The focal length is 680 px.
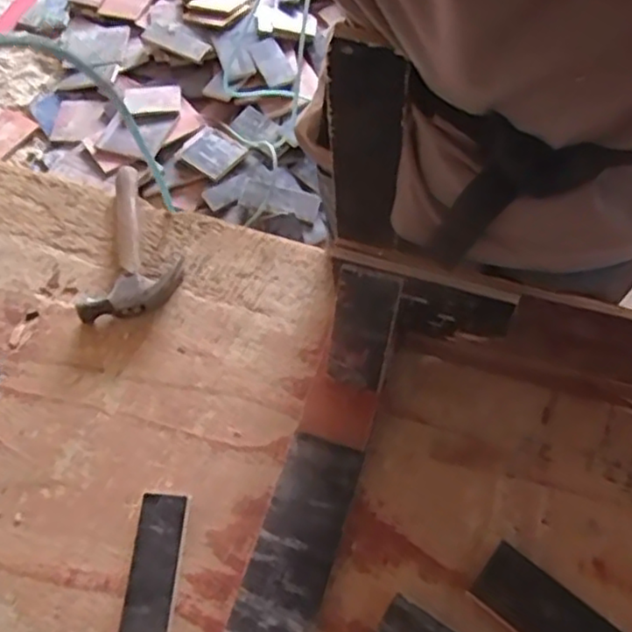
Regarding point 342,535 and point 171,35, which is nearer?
point 342,535

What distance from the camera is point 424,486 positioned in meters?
0.717

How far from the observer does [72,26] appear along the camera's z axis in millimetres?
2130

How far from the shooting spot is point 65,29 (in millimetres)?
2149

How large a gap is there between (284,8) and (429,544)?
174.2 cm

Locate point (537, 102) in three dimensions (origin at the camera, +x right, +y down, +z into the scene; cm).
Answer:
(12.0, -11.5, 36.6)

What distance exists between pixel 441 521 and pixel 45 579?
1.344 ft

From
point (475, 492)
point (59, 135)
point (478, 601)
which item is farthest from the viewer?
point (59, 135)

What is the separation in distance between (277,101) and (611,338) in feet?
4.485

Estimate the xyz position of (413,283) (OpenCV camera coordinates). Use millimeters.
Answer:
(96, -32, 669)

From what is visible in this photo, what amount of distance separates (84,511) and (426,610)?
1.209 feet

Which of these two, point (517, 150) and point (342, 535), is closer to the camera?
point (517, 150)

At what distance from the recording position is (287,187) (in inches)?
68.57

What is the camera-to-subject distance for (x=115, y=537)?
706mm

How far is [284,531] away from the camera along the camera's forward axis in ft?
2.254

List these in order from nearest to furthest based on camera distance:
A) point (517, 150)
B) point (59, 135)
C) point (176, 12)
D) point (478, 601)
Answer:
point (517, 150) → point (478, 601) → point (59, 135) → point (176, 12)

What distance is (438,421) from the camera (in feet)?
2.481

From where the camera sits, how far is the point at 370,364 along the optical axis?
28.62 inches

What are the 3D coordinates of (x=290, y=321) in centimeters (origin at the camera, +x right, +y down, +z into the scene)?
(-3.2, 0.7, 82.9)

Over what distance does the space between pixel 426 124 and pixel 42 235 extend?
614mm

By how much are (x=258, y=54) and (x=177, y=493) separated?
59.85 inches

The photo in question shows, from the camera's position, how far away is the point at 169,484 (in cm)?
72.6

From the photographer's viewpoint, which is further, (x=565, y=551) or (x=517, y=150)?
(x=565, y=551)
